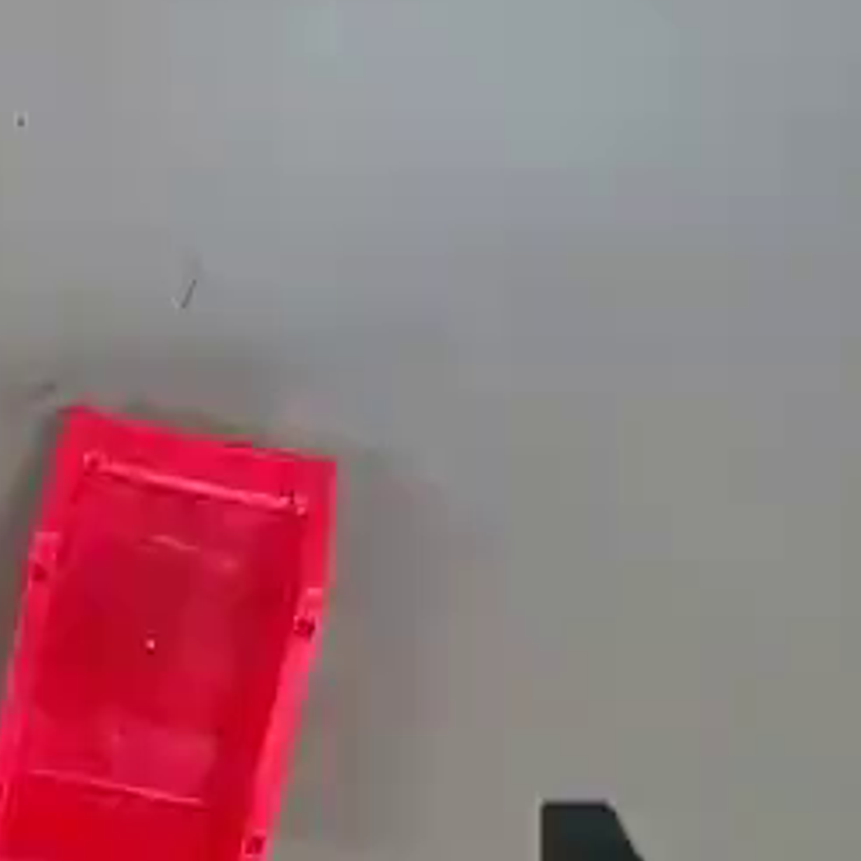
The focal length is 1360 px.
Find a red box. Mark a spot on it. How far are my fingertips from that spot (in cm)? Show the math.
Where the fingertips would meet: at (154, 816), depth ≈ 15.6 cm
Red box: at (180, 547), depth ≈ 56.9 cm
Ahead = object depth − fingertip depth = 56.9 − 15.6 = 41.3 cm
Right of the fingertips ≈ -1.2 cm
Down from the fingertips ≈ 3.2 cm
Total distance = √(ahead² + right² + down²) = √(41.3² + (-1.2)² + 3.2²) = 41.4 cm
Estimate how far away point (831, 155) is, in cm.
56.9
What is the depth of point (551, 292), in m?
0.575
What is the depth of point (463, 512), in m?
0.585
